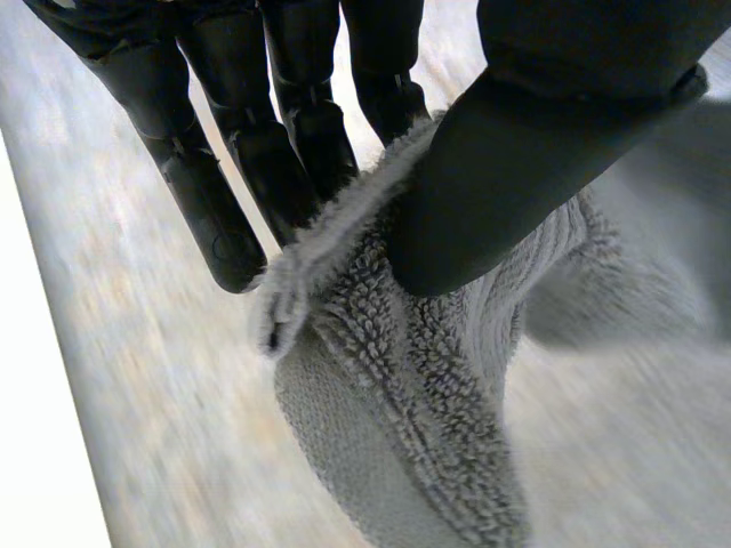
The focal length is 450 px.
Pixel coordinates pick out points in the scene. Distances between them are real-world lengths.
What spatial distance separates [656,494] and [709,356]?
0.156 metres

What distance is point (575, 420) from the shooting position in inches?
18.02

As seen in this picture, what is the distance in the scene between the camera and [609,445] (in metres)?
0.449

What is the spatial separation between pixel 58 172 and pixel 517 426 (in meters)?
0.631

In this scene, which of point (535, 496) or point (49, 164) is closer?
point (535, 496)

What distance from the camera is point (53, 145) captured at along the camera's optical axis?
582 mm

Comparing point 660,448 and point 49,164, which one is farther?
point 49,164

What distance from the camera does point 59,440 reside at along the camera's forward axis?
467 millimetres

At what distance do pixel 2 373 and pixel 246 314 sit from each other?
0.829 feet

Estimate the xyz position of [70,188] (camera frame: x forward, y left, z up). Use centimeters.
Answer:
(56.4, 37.6, 11.3)

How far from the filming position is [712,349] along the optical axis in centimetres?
47.2

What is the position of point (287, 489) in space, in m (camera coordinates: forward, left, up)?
(0.452, 0.080, -0.215)

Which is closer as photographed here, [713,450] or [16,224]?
[713,450]

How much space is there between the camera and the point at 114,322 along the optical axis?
20.20 inches

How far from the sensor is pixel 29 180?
569 mm

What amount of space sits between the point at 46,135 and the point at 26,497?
440mm

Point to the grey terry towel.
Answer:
[423, 388]

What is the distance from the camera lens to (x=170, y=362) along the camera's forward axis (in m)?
0.497
